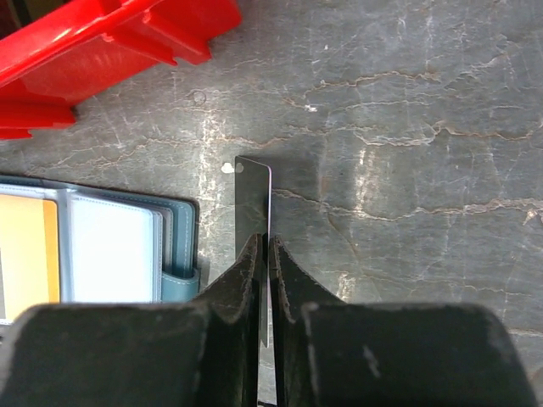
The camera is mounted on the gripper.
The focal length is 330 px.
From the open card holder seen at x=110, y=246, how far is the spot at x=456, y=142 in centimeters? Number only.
19.5
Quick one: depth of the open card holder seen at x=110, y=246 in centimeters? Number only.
19.1
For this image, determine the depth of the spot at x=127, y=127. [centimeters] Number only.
19.0
